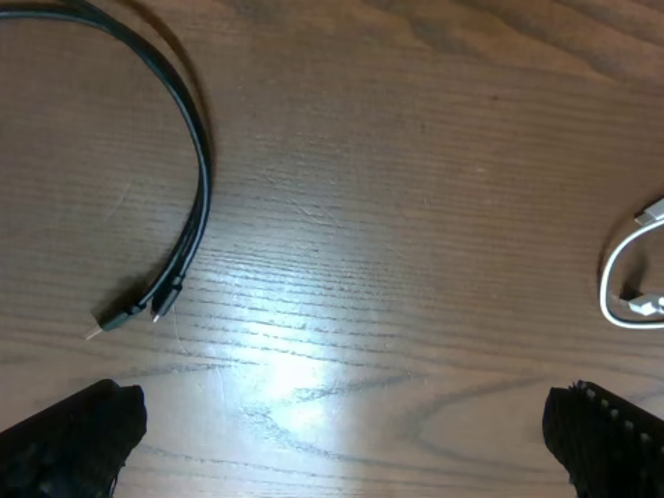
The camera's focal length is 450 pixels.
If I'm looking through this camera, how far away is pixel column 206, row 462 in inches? 11.2
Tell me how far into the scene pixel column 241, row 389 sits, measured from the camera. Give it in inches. 10.5
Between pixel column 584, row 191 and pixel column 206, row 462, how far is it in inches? 10.9
